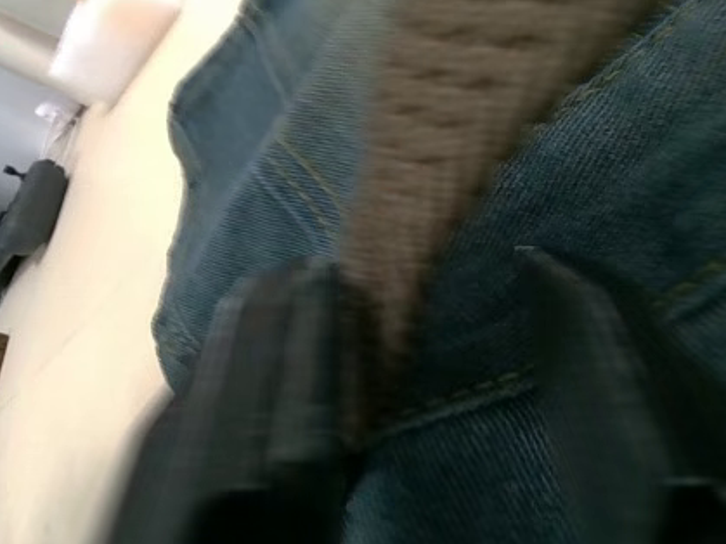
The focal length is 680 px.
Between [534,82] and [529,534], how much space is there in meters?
0.060

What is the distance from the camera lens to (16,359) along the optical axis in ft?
1.889

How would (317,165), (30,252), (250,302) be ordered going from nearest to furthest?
(250,302) → (317,165) → (30,252)

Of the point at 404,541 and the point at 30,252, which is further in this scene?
the point at 30,252

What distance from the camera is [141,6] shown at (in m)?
0.517

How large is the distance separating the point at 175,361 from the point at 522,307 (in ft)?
0.354

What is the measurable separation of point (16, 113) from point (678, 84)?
0.871 metres

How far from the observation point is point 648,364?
0.067 meters

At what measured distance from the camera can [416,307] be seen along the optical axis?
99 millimetres

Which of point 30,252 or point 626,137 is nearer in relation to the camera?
point 626,137

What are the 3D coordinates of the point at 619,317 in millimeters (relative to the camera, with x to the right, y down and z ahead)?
(28, 5, 74)

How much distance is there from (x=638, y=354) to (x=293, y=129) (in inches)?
4.42

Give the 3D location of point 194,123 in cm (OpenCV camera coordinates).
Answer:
(-7.2, -6.4, 29.4)

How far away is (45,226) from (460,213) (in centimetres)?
63.2

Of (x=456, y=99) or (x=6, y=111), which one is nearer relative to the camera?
(x=456, y=99)

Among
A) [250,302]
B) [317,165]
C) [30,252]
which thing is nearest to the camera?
[250,302]

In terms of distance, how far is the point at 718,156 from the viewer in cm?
8.4

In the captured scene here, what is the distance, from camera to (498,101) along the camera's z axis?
0.094 metres

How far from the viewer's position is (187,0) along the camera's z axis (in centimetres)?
50.2

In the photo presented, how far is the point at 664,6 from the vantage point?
0.086 m

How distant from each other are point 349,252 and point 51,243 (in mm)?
615

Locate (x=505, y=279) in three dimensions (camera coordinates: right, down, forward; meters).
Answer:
(0.020, 0.001, 0.097)

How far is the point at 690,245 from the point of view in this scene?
0.283ft
